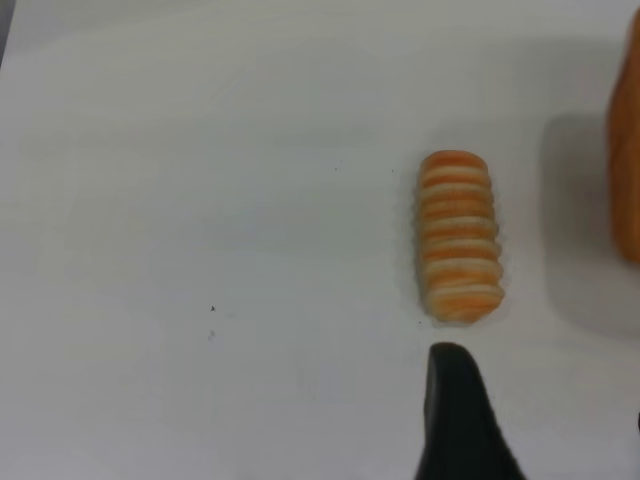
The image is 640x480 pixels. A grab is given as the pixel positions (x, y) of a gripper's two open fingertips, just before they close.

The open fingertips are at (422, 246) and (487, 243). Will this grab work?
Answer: No

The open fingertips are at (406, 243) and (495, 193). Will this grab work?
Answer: Yes

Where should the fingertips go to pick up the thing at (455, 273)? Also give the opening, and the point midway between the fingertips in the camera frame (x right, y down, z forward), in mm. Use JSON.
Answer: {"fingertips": [[404, 238], [506, 240]], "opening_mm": 83, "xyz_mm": [106, -6, 505]}

